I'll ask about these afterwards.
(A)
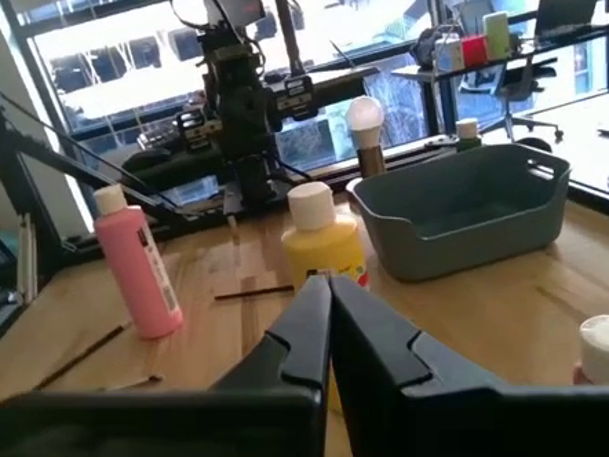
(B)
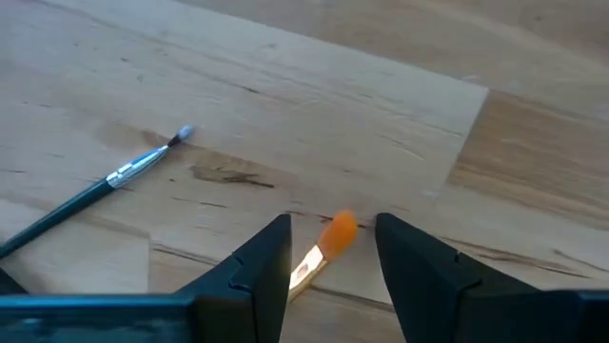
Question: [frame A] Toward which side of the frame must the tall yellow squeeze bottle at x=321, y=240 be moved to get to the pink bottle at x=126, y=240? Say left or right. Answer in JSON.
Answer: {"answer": "left"}

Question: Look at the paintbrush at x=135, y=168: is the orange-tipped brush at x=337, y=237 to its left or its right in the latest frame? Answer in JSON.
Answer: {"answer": "right"}

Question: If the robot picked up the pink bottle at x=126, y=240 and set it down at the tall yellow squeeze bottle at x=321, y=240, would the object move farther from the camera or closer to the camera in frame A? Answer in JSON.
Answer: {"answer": "closer"}

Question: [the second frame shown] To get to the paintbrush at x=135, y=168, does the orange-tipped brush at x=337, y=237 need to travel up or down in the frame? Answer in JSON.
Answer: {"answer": "up"}

